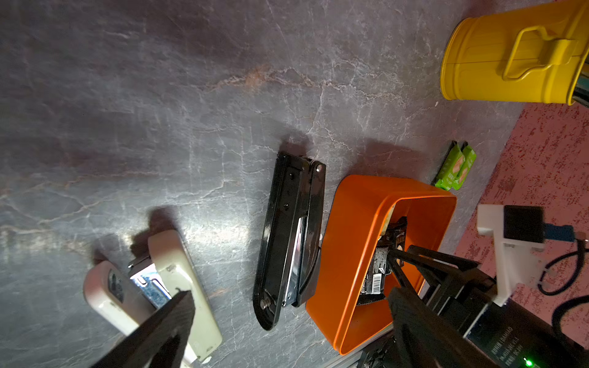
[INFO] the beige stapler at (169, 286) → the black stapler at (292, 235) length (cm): 9.1
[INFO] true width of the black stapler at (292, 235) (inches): 2.2
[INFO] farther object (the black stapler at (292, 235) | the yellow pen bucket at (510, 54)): yellow pen bucket
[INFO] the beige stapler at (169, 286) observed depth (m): 0.125
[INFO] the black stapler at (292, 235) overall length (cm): 13.0
